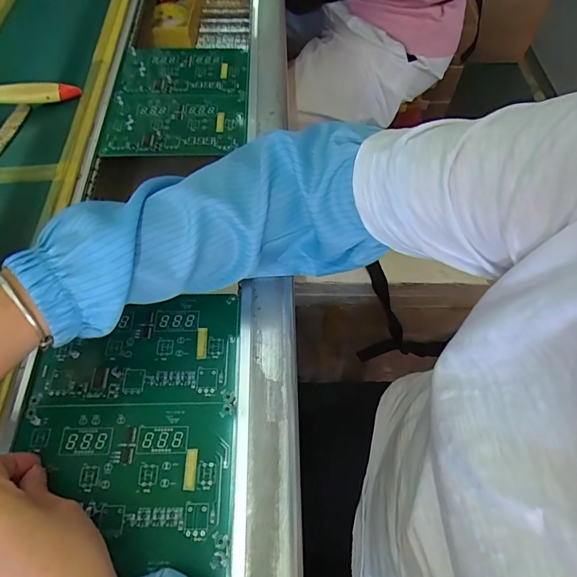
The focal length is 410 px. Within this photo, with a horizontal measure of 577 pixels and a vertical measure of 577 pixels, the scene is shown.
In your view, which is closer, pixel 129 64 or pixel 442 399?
pixel 442 399

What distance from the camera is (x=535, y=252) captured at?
240 millimetres

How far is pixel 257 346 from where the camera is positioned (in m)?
0.36

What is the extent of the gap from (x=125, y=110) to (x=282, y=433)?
472 mm

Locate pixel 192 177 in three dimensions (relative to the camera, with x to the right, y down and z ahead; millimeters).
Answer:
(-76, -88, 327)

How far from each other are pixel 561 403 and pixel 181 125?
1.649 ft

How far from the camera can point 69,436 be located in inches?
13.12

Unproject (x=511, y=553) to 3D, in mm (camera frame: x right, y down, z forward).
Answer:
(128, 152, 238)

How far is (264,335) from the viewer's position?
0.36 metres

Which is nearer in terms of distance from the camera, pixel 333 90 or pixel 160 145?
pixel 160 145

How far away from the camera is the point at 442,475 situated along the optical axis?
0.29m

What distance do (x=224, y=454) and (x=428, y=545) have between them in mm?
166

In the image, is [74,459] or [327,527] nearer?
[74,459]

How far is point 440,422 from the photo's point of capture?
0.30 metres

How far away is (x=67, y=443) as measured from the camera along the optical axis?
1.084 ft

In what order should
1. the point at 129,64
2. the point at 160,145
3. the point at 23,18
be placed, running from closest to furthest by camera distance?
the point at 160,145, the point at 129,64, the point at 23,18

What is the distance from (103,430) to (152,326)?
0.10 m

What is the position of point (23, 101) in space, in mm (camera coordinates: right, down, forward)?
(-335, -236, 523)

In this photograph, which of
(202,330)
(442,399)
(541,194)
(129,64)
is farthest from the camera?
(129,64)

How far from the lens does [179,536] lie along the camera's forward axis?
0.30 meters

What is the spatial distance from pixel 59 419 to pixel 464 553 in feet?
1.03

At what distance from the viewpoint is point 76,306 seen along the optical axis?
269mm

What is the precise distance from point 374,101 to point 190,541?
107.8cm
